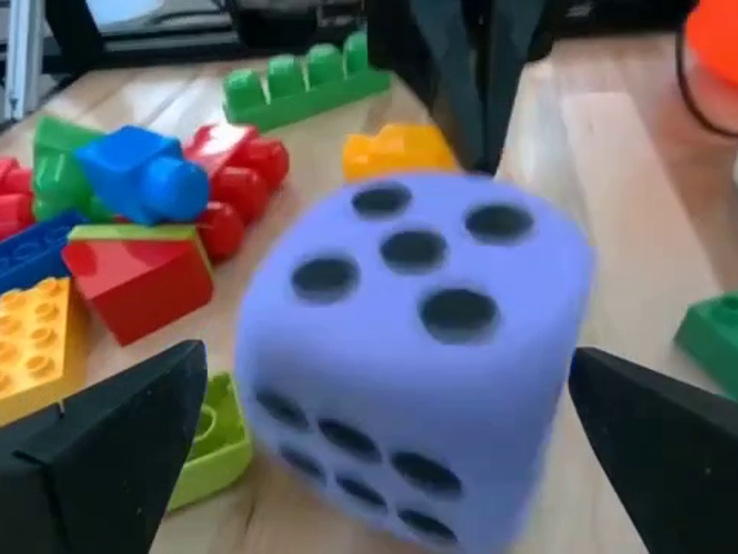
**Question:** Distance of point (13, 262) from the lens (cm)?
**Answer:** About 24.0cm.

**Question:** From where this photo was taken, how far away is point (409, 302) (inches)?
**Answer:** Roughly 4.2in.

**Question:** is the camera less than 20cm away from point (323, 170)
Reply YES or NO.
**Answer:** NO

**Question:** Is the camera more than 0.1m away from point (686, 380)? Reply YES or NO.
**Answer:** YES

